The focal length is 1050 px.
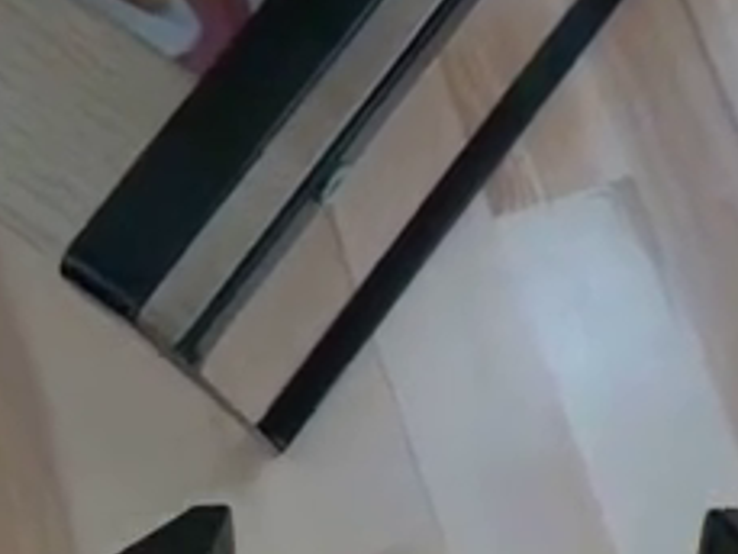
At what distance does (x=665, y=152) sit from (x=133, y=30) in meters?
0.198

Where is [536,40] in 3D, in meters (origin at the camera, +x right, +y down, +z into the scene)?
(0.051, -0.071, 0.324)

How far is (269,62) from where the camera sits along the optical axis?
0.122 m

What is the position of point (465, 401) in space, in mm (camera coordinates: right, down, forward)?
(27, 35, 296)

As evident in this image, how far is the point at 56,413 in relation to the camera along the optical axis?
291 mm

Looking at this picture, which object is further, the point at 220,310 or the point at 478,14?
the point at 478,14

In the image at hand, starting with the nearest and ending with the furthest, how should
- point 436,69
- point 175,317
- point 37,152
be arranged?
point 175,317 → point 37,152 → point 436,69

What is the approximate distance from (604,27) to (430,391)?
0.406 feet

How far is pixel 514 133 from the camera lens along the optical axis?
31.6 cm

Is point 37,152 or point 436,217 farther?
point 436,217

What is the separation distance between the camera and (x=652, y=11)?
12.85 inches

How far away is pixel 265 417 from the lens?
29.1cm

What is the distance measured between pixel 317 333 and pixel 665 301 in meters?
0.101

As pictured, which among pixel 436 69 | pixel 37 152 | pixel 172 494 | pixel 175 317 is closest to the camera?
pixel 175 317

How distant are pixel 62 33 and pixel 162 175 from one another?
56mm

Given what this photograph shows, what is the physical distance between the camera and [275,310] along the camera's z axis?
0.302 meters

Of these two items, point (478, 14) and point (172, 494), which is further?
point (478, 14)

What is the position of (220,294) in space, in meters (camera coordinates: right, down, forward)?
(-0.020, 0.003, 0.146)

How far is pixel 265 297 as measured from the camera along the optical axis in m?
0.303

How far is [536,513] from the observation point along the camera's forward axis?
0.288 meters

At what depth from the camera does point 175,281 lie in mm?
118

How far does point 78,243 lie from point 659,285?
223 mm
